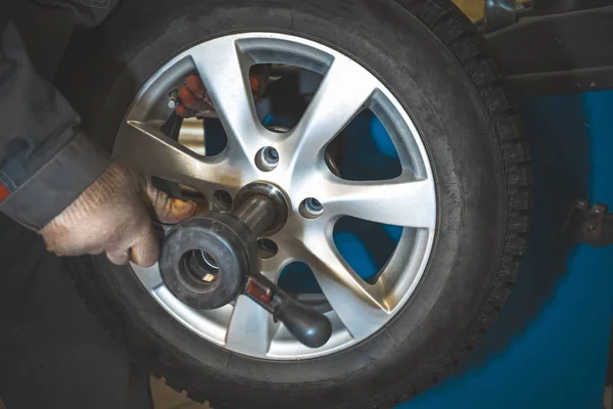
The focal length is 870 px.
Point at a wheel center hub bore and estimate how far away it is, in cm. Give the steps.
Position in the image: (273, 196)
Edge pixels: (247, 184), (286, 221)
Size in the image = √((286 − 247)² + (221 − 184)²) = 54 px
Real size ≈ 6.6 cm
Distance from the camera = focal length × real size / size in the image = 870 × 6.6 / 54 = 106.3 cm
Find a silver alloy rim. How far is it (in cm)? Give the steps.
Position in the image: (297, 186)
Edge pixels: (196, 45), (380, 327)
Size in the image = √((380 − 196)² + (327 − 45)²) = 337 px
Real size ≈ 41.3 cm
Distance from the camera = focal length × real size / size in the image = 870 × 41.3 / 337 = 106.6 cm
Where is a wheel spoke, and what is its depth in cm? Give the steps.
Position in the image: (171, 158)
Edge pixels: (116, 138), (239, 185)
Size in the image = √((239 − 116)² + (185 − 138)²) = 132 px
Real size ≈ 16.6 cm
Distance from the camera = focal length × real size / size in the image = 870 × 16.6 / 132 = 109.4 cm
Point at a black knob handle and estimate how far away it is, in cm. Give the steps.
Position in the image: (290, 312)
Edge pixels: (247, 279), (327, 339)
Size in the image = √((327 − 247)² + (339 − 279)²) = 100 px
Real size ≈ 11.1 cm
Distance from the camera = focal length × real size / size in the image = 870 × 11.1 / 100 = 96.6 cm
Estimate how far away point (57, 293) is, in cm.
142.2
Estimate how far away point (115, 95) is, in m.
1.08
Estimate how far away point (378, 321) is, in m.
1.07
